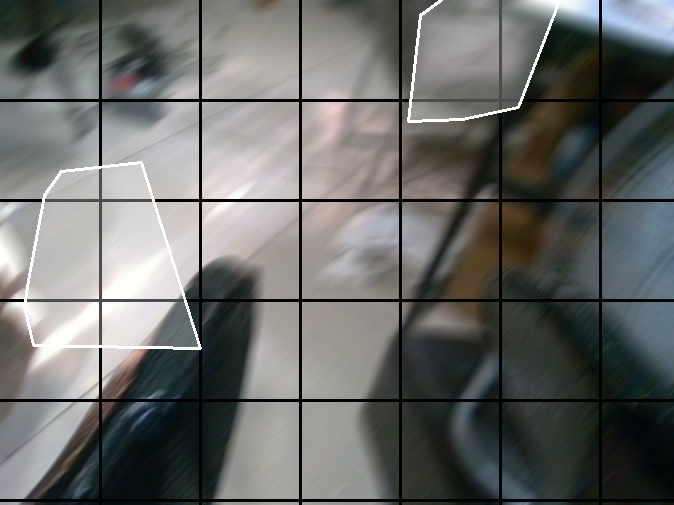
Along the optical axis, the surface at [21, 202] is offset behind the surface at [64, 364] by 26.2 cm.
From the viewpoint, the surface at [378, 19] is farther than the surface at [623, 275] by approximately 64.6 cm.
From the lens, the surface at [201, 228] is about 109.5 cm away.
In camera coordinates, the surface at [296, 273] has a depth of 103.4 cm.
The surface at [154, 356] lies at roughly 6.2 cm from the camera.
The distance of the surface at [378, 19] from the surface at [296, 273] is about 61.5 cm.
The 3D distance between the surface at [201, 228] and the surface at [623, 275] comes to 95.7 cm.
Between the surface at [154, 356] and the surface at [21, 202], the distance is 129.1 cm.
